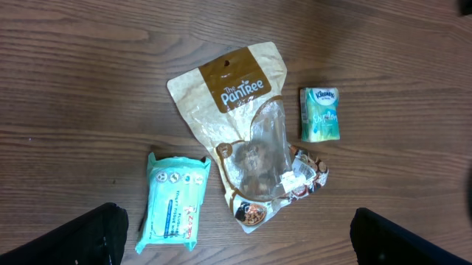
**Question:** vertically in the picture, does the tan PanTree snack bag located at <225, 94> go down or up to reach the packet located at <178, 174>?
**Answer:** down

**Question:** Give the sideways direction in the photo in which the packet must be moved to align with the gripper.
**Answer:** right

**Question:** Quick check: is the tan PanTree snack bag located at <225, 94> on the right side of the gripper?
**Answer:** no

